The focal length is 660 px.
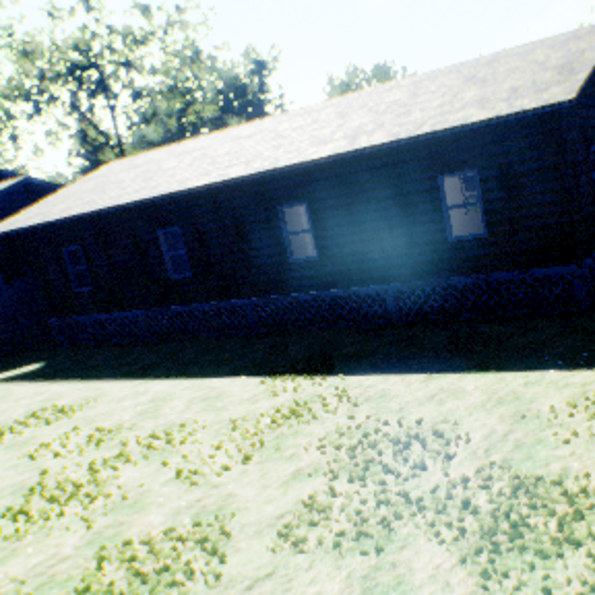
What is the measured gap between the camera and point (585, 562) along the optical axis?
519 cm

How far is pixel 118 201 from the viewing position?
21243mm

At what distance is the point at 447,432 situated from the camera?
898 centimetres

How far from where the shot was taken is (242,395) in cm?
1355

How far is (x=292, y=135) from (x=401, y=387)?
10.6m

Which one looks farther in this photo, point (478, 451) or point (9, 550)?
point (9, 550)

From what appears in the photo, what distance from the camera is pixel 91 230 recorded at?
78.8ft

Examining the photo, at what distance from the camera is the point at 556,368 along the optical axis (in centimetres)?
1063

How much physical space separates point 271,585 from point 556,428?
4253 millimetres

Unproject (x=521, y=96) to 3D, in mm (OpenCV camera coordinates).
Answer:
(4832, -4280, 13756)

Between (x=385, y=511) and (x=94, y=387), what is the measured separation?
39.7 ft

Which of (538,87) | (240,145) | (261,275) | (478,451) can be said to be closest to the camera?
(478,451)

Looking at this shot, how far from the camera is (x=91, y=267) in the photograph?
24.5 m

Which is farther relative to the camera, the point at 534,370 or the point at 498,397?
the point at 534,370

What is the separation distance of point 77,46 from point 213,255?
113 feet

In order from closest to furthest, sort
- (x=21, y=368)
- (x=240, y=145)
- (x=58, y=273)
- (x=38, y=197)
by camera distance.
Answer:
(x=240, y=145), (x=21, y=368), (x=58, y=273), (x=38, y=197)

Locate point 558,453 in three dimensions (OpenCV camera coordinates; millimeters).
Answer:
(3162, 1881, 7478)

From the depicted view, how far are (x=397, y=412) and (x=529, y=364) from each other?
8.97ft

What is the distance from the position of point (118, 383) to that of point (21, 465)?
5374 mm

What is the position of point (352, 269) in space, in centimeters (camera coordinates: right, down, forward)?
(158, -72, 1778)

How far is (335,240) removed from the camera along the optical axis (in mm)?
17899

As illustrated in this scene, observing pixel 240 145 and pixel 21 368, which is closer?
pixel 240 145

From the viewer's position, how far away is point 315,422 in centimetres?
1080
